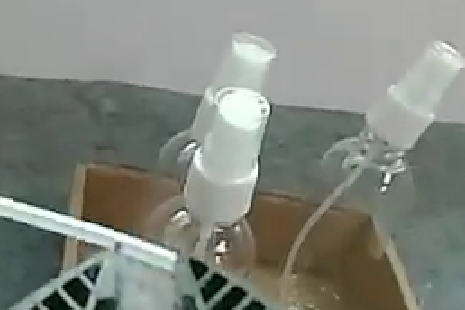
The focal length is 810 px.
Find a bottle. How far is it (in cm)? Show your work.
Pixel: (246, 65)
Endpoints: (172, 180), (263, 39)
Apparent span = √((263 − 172)² + (180 − 39)²) = 168 px
Real span ≈ 6.3 cm
Depth = focal length × real span ÷ apparent span = 810 × 6.3 ÷ 168 = 30.4 cm
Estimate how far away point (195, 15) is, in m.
0.499
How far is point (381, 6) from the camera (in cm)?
51.9
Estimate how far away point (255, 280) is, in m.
0.397
